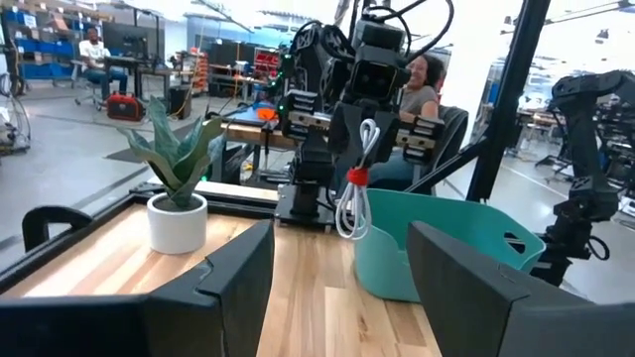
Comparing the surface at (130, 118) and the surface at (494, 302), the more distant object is the surface at (130, 118).
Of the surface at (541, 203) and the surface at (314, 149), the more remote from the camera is the surface at (541, 203).
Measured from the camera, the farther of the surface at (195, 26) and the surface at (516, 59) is the surface at (195, 26).
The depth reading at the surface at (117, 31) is 4.81 metres.
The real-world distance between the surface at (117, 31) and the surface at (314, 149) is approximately 5.60 metres.
